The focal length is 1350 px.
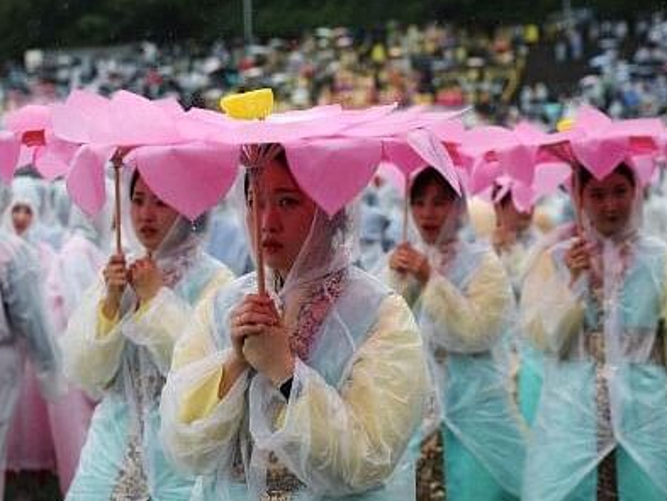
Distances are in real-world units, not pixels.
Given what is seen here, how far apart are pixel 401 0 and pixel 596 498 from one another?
19256 millimetres

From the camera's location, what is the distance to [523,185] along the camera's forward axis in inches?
162

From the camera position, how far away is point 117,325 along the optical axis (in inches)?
135

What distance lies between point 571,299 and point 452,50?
24095 mm

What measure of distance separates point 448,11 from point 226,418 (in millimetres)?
22094

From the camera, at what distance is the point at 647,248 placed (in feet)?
12.9

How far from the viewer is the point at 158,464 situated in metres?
3.32

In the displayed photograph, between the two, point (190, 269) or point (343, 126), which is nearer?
point (343, 126)

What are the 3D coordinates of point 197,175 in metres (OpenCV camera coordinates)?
(-0.21, -0.12, 2.11)

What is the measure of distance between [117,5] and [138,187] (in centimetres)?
1339

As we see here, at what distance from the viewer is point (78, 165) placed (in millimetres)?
2410

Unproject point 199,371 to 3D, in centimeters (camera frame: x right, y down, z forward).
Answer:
(-24, 22, 241)

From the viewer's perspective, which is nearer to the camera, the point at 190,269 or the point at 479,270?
the point at 190,269

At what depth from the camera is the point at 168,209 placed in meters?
3.59

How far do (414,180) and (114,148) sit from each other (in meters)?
2.37

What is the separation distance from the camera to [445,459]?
4.35 metres

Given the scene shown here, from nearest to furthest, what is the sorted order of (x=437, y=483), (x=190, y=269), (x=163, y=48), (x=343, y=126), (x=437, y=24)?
(x=343, y=126)
(x=190, y=269)
(x=437, y=483)
(x=163, y=48)
(x=437, y=24)

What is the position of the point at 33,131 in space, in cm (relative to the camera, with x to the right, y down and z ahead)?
(-67, -26, 299)

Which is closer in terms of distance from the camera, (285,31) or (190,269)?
(190,269)

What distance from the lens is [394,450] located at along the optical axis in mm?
2342

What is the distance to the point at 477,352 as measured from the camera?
443 cm

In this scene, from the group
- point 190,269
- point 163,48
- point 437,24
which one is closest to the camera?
point 190,269

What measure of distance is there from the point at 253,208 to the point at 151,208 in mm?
1235
